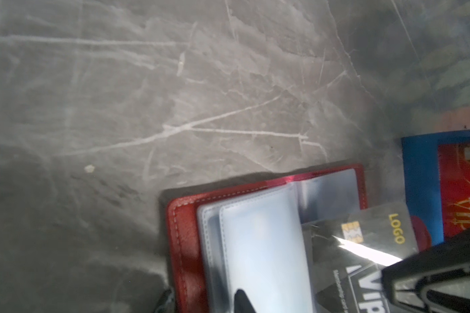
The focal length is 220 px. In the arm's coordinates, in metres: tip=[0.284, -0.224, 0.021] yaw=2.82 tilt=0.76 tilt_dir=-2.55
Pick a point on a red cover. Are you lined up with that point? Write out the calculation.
Red cover: pixel (184, 243)
Where the gripper would land, going straight down: (205, 295)
Gap right in the picture ≈ -0.009 m
Gap up in the picture ≈ 0.022 m
Picture right, in the arm's axes = (cos(yaw), sin(yaw)) = (cos(2.82), sin(2.82)) = (-0.949, 0.316)
Picture up, in the arm's axes = (-sin(yaw), cos(yaw)) = (-0.316, -0.949)
Move = gap right × picture right + gap up × picture up = -0.009 × (-0.949, 0.316) + 0.022 × (-0.316, -0.949) = (0.002, -0.024) m
Goal = tip + move = (0.284, -0.224) + (0.002, -0.024) = (0.286, -0.248) m
Distance to move = √(0.002² + (-0.024)²) = 0.024 m
Lined up (within 0.02 m)? 0.024 ≥ 0.02, so no
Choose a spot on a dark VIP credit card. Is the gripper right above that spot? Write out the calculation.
Dark VIP credit card: pixel (359, 285)
Where the gripper would land, going straight down: (205, 295)
Gap right in the picture ≈ 0.085 m
Gap up in the picture ≈ -0.004 m
Picture right, in the arm's axes = (cos(yaw), sin(yaw)) = (cos(2.82), sin(2.82)) = (-0.949, 0.316)
Picture up, in the arm's axes = (-sin(yaw), cos(yaw)) = (-0.316, -0.949)
Move = gap right × picture right + gap up × picture up = 0.085 × (-0.949, 0.316) + (-0.004) × (-0.316, -0.949) = (-0.079, 0.031) m
Goal = tip + move = (0.284, -0.224) + (-0.079, 0.031) = (0.205, -0.193) m
Distance to move = √((-0.079)² + 0.031²) = 0.085 m
Lined up (within 0.02 m)? 0.085 ≥ 0.02, so no
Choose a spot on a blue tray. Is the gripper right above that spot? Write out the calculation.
Blue tray: pixel (421, 180)
Where the gripper would land, going straight down: (205, 295)
Gap right in the picture ≈ 0.228 m
Gap up in the picture ≈ 0.056 m
Picture right, in the arm's axes = (cos(yaw), sin(yaw)) = (cos(2.82), sin(2.82)) = (-0.949, 0.316)
Picture up, in the arm's axes = (-sin(yaw), cos(yaw)) = (-0.316, -0.949)
Move = gap right × picture right + gap up × picture up = 0.228 × (-0.949, 0.316) + 0.056 × (-0.316, -0.949) = (-0.234, 0.019) m
Goal = tip + move = (0.284, -0.224) + (-0.234, 0.019) = (0.050, -0.205) m
Distance to move = √((-0.234)² + 0.019²) = 0.235 m
Lined up (within 0.02 m)? 0.235 ≥ 0.02, so no
